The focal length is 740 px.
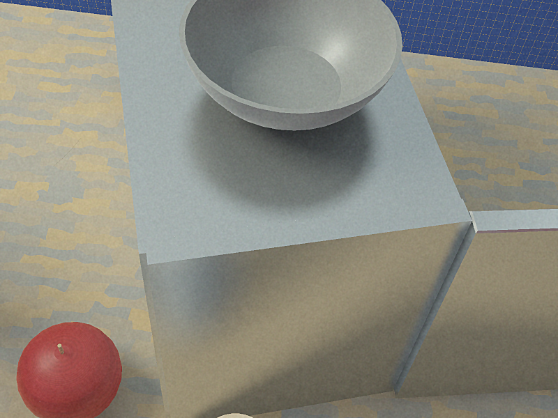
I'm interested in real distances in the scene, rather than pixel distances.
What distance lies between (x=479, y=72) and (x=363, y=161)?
0.42m

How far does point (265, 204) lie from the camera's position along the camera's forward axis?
0.38m

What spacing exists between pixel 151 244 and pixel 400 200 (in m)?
0.13

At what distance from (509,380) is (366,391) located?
103 millimetres

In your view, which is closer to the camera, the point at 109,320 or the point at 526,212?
the point at 526,212

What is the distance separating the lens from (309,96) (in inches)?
16.49

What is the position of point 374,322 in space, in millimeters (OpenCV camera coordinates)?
(58, 69, 453)

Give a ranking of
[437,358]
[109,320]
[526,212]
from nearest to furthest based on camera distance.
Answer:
[526,212] → [437,358] → [109,320]

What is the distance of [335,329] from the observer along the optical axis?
450mm

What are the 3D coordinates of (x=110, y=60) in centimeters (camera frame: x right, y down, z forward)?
(-16.9, -14.9, 74.5)

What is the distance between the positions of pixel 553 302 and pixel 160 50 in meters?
0.28

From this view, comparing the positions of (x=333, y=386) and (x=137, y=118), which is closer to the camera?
(x=137, y=118)

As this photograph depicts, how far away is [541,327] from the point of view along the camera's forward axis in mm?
470

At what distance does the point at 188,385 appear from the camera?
472 millimetres

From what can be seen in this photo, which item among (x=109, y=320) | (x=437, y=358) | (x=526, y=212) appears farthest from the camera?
(x=109, y=320)

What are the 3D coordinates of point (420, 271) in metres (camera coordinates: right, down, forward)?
(0.078, 0.034, 0.411)

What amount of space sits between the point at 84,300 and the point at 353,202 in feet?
0.95

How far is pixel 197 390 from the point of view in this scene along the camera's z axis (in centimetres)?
48.1

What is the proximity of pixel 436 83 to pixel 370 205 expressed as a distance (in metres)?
0.41

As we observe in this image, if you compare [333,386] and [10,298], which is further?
[10,298]

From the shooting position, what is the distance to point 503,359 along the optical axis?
507 mm

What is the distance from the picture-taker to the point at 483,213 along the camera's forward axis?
1.254ft

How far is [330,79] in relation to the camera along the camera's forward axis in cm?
42.8
